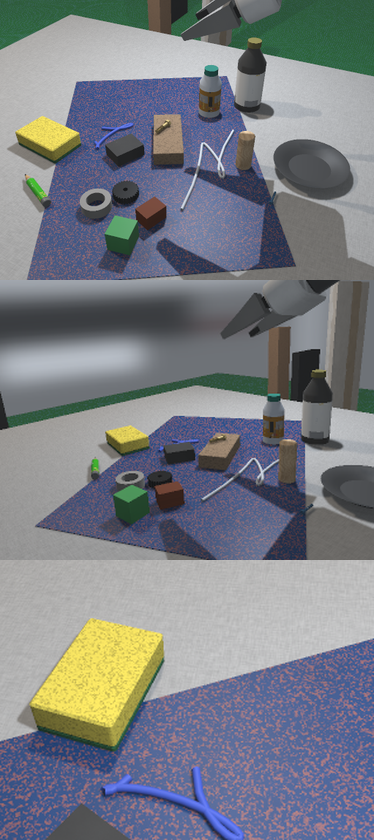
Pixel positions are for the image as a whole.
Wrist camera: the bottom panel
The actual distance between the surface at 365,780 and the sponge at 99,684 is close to 216 millimetres.
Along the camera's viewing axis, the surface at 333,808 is 415 millimetres out.
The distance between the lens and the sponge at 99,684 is 454 millimetres.
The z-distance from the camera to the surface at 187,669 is 512 millimetres.
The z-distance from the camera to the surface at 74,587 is 596 millimetres.
